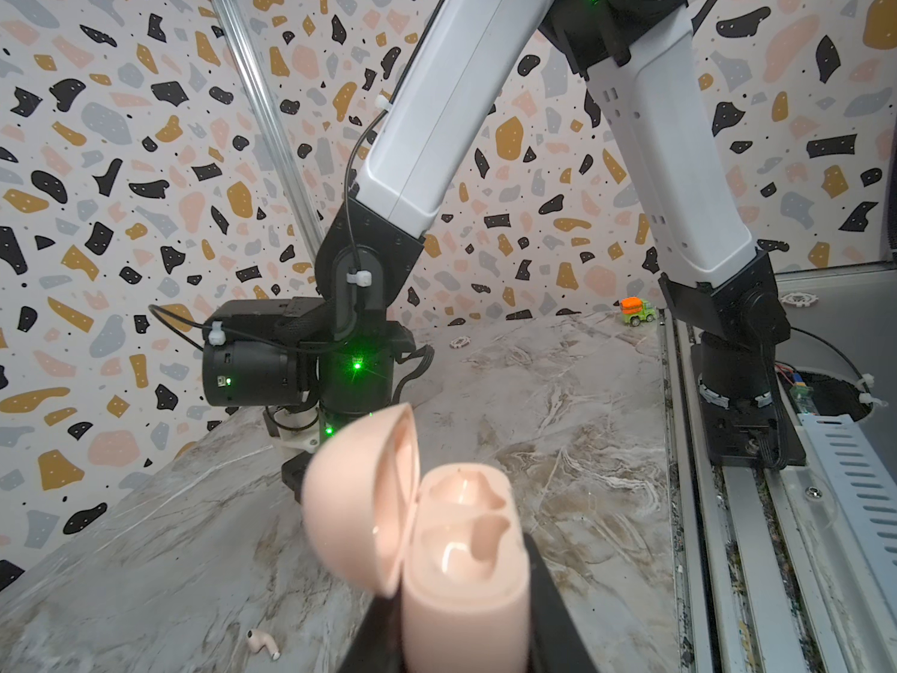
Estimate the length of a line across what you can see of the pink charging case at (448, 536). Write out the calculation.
Real size: about 3.0 cm
Edge pixels: (377, 594), (510, 487)
Apparent size = sqrt((510 - 377)^2 + (594 - 487)^2) = 171 px
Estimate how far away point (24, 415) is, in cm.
51.8
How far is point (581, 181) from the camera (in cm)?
70.4
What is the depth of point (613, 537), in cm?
32.9
